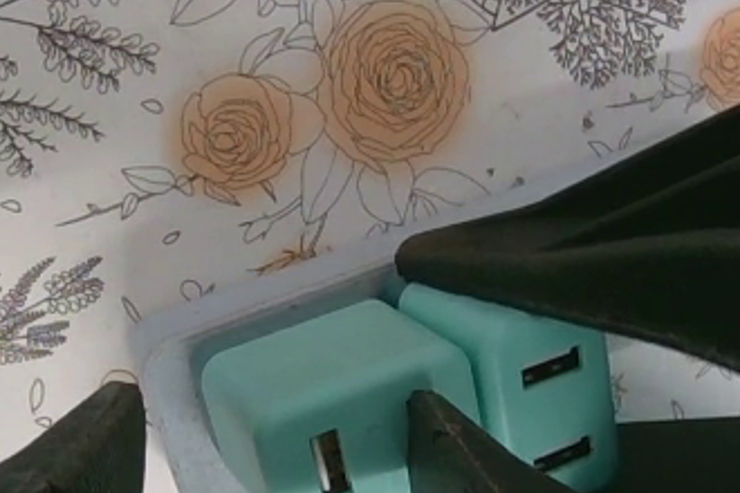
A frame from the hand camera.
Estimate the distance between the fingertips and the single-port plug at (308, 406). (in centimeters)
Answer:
0.9
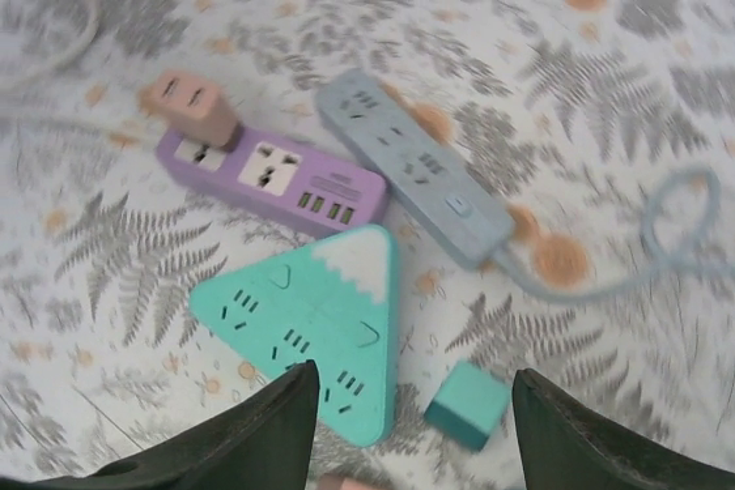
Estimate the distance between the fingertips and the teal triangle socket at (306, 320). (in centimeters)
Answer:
17.9
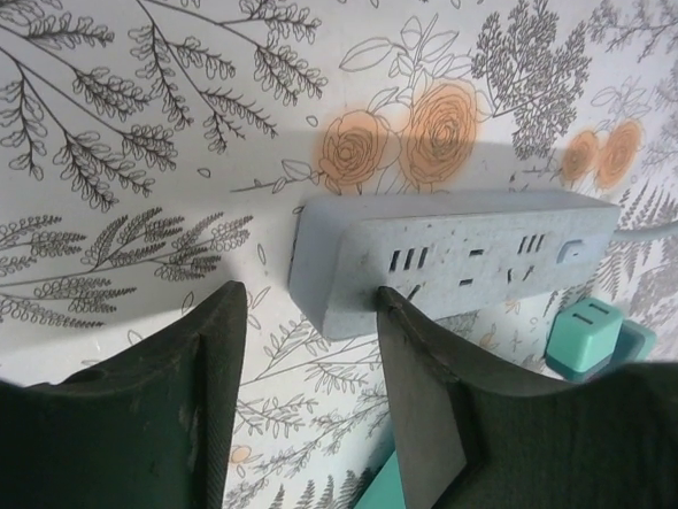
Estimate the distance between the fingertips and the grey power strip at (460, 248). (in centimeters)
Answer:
5.8
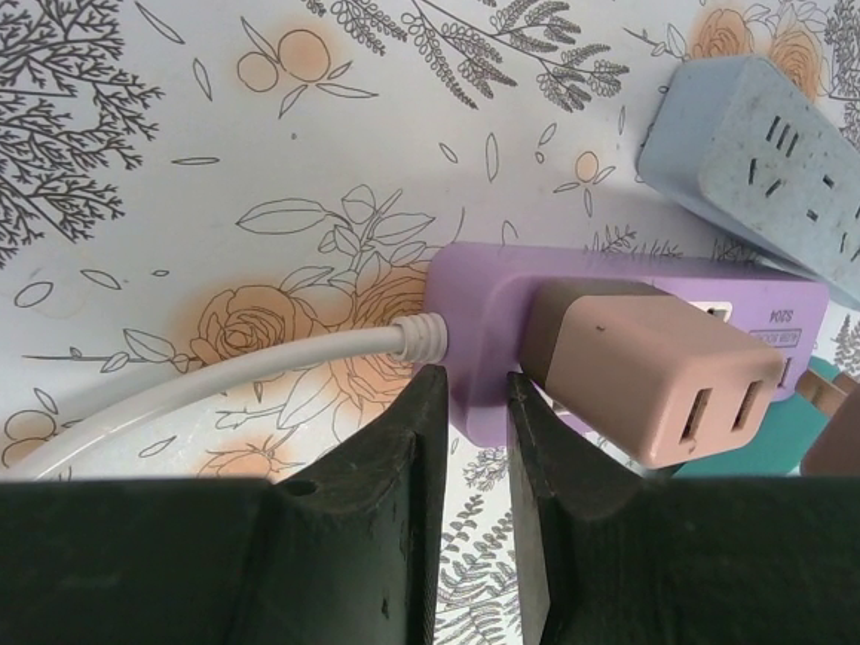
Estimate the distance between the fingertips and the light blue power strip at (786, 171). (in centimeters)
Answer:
12.6
